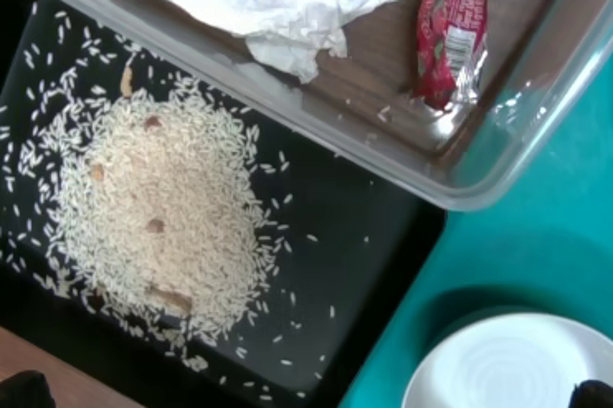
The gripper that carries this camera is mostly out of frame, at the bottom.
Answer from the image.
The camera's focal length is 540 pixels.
to reach the white bowl seen at (496, 379) do the jaws go right? Reply YES or NO. YES
Where is the teal tray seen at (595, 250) left-right relative to the gripper fingers, and how far (m)? No need to be exact. Count left as positive. -0.15
the depth at the teal tray (m)? No need to be exact. 0.29
In the approach direction, what's the distance between the fingertips and the white bowl seen at (496, 379) (m)? No need to be exact. 0.16
